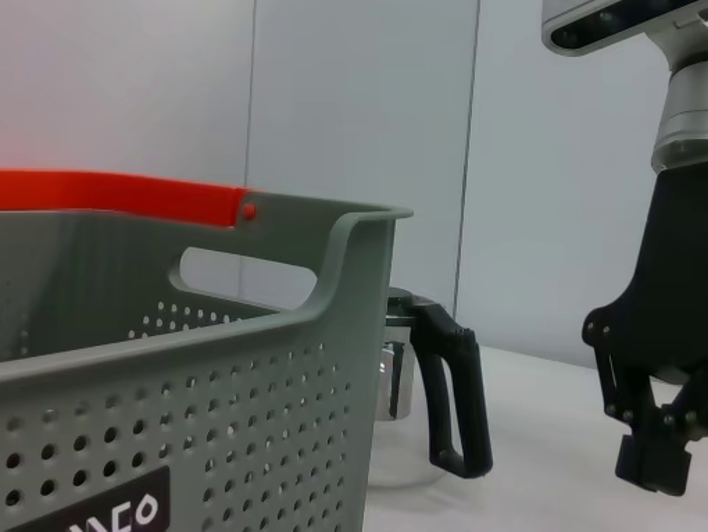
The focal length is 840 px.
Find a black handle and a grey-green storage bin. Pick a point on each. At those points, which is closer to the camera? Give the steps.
Black handle: at (437, 338), depth ≈ 53.4 cm
Grey-green storage bin: at (79, 424), depth ≈ 24.5 cm
Compare the depths: 24.5 < 53.4
Answer: grey-green storage bin
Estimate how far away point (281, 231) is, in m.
0.45
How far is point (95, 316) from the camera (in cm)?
51.1
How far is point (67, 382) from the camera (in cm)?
23.8
